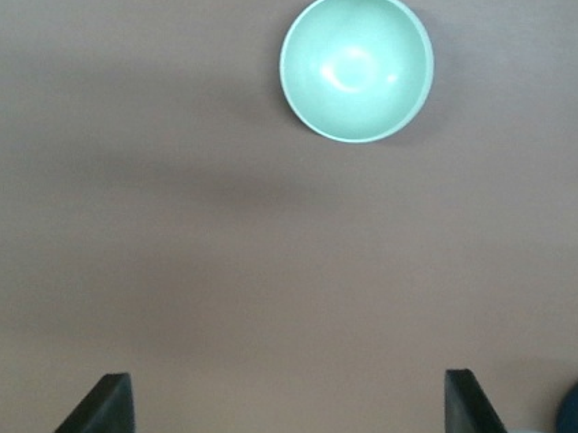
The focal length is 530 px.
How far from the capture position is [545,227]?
535 millimetres

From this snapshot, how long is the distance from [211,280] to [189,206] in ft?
0.281

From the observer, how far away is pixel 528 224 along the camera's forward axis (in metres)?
0.536

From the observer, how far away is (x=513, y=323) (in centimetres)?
57.2

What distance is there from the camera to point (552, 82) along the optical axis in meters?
0.491

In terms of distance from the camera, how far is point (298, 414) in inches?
24.96

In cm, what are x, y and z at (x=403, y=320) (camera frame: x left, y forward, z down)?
(-12.7, 58.3, 11.4)

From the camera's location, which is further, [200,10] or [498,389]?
[498,389]

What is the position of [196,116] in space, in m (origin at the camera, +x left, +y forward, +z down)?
(0.093, 0.537, -0.101)

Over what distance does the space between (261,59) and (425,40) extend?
0.521 feet

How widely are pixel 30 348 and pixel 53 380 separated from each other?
0.047m

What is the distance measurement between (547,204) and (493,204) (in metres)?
0.055

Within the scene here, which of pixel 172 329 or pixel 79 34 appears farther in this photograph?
pixel 172 329

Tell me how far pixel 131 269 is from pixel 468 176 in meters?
0.373

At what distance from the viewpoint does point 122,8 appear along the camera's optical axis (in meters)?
0.510

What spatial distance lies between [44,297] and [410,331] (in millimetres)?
412

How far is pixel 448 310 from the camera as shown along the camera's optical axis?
574mm

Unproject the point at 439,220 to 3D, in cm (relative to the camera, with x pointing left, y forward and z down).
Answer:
(-15.7, 54.5, 0.4)

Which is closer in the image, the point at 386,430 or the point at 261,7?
the point at 261,7

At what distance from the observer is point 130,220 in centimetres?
57.7

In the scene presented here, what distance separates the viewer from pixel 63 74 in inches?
21.10
